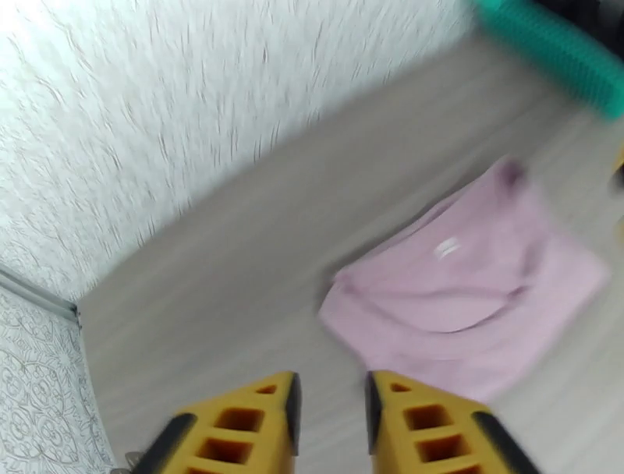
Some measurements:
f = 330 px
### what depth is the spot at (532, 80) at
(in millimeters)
405

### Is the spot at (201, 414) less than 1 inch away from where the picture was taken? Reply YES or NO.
NO

